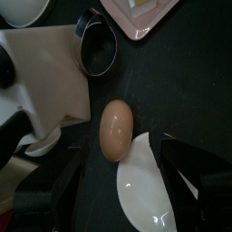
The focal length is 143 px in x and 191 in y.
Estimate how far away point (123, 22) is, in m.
0.24
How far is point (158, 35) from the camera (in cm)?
22.8
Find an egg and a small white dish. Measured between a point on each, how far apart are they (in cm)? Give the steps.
Egg: at (116, 130), depth: about 18.3 cm
Small white dish: at (149, 183), depth: about 19.5 cm
Gap across the image: about 7.3 cm
Depth gap = 19.5 - 18.3 = 1.2 cm
Straight-line distance = sqrt(gap across the image^2 + depth gap^2) = sqrt(7.3^2 + 1.2^2) = 7.4 cm
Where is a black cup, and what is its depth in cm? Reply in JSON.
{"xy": [94, 44], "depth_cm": 24.9}
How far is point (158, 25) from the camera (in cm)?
23.0
